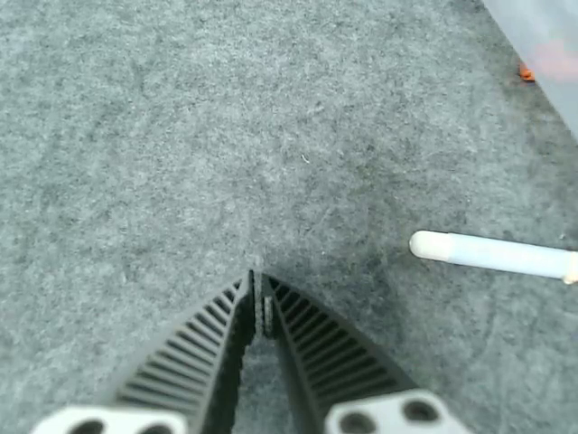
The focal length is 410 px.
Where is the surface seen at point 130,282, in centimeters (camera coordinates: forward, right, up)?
(15.4, -5.9, -2.4)

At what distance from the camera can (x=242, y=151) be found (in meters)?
0.179

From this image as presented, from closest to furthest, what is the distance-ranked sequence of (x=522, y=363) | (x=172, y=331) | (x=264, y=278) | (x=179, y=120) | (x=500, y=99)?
(x=172, y=331)
(x=264, y=278)
(x=522, y=363)
(x=179, y=120)
(x=500, y=99)

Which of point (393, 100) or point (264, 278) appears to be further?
point (393, 100)

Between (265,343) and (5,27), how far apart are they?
7.42 inches

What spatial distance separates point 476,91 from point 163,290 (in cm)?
17.5

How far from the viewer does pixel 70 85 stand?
0.599ft

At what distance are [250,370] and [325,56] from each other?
0.149 m

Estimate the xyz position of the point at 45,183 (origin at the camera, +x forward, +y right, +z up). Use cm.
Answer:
(16.5, -9.7, 1.4)

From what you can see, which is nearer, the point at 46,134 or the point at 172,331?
the point at 172,331

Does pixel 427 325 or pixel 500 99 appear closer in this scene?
pixel 427 325

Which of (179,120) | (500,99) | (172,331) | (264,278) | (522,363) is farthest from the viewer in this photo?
(500,99)

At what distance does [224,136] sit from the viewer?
0.594ft

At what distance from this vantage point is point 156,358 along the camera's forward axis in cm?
9.2

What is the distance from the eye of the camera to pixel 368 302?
6.34 inches

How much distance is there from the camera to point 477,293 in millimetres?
167

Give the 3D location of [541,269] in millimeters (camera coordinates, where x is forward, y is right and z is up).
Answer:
(169, 104, -21)

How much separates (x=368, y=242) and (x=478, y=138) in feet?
0.255

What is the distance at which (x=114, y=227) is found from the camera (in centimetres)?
16.1

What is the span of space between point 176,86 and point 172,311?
0.102 metres

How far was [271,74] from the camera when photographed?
0.196m

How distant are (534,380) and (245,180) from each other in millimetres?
138

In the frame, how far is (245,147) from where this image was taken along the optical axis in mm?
180
